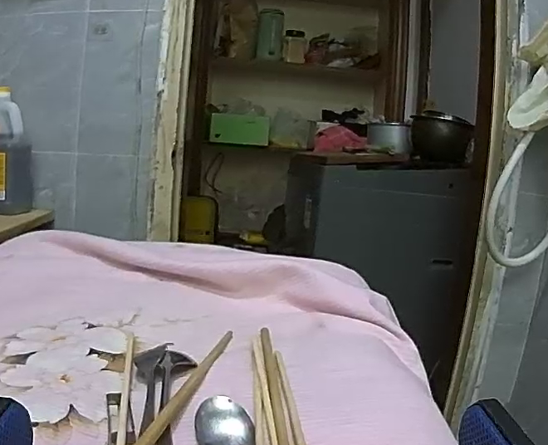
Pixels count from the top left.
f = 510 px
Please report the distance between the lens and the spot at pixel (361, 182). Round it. The depth is 139 cm.
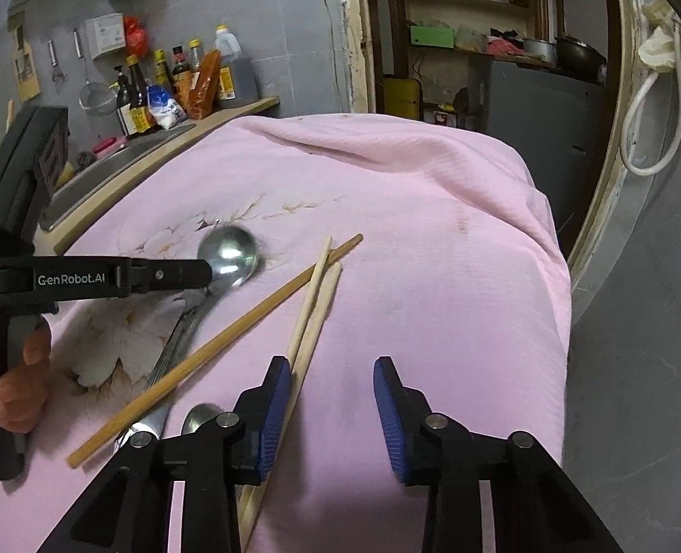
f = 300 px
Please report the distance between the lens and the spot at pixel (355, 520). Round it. The depth is 8 cm.
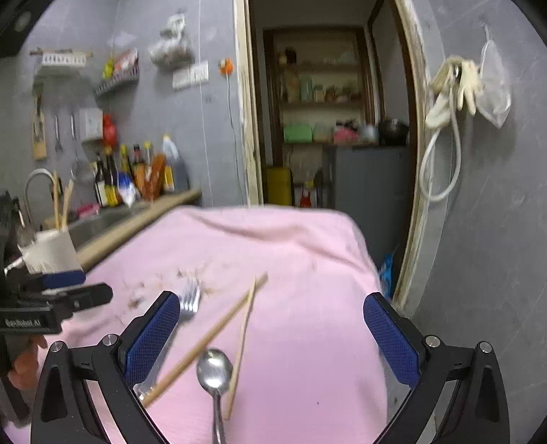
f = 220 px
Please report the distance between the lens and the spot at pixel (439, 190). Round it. The depth is 72 cm.
